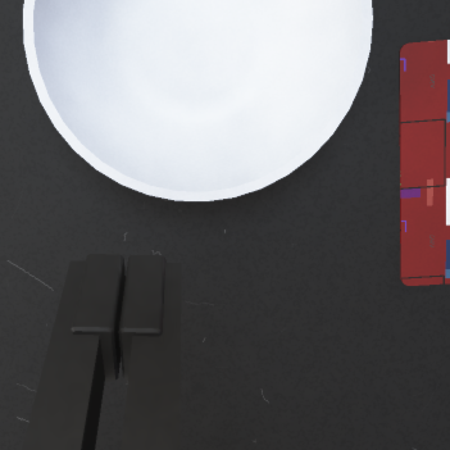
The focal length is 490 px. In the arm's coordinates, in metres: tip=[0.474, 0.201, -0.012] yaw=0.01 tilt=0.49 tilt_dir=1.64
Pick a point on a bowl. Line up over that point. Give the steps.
Bowl: at (198, 28)
Where the gripper would land: (155, 206)
Error right in the picture ≈ 0.014 m
Error up in the picture ≈ 0.062 m
Picture right, in the arm's axes = (cos(yaw), sin(yaw)) = (cos(0.01), sin(0.01)) = (1.000, 0.010)
Picture up, in the arm's axes = (-sin(yaw), cos(yaw)) = (-0.010, 1.000)
Move = error right · picture right + error up · picture up = 0.014 · (1.000, 0.010) + 0.062 · (-0.010, 1.000) = (0.013, 0.062) m
Goal = tip + move = (0.474, 0.201) + (0.013, 0.062) = (0.487, 0.263) m
Distance to move = √(0.013² + 0.062²) = 0.063 m
Lined up before moving (within 0.02 m)? 0.063 ≥ 0.02, so no
